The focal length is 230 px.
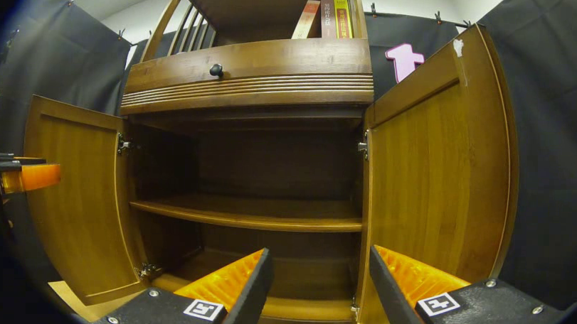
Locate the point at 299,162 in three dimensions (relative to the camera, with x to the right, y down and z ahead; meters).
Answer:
(0.039, 0.002, 0.848)

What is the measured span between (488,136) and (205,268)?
873mm

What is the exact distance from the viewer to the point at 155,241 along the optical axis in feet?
1.979

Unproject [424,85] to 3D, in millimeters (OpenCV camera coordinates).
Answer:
(124, -78, 172)

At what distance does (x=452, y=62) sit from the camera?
0.121 meters

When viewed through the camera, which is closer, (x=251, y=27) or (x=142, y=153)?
(x=142, y=153)

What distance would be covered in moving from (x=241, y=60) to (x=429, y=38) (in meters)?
1.110

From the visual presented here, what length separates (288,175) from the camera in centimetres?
85.2

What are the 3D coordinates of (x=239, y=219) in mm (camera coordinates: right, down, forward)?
(-109, 144, 483)

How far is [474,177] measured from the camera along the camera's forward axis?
0.114 m

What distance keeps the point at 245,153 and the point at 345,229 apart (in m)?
0.565

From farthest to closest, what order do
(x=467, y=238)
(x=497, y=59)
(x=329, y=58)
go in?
(x=329, y=58) > (x=467, y=238) > (x=497, y=59)

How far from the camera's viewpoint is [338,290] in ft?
1.939

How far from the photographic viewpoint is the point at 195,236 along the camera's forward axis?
88.0 centimetres

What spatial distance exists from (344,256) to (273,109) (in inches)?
28.69

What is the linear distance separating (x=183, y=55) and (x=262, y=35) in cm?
56.0

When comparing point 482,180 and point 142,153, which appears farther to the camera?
point 142,153

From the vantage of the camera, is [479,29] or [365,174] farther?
[365,174]

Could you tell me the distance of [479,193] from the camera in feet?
0.350

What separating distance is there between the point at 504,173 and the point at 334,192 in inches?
29.76

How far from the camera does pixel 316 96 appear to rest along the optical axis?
40.2 centimetres

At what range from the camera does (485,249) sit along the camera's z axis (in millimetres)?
92

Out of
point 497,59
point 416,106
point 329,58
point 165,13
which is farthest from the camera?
point 165,13
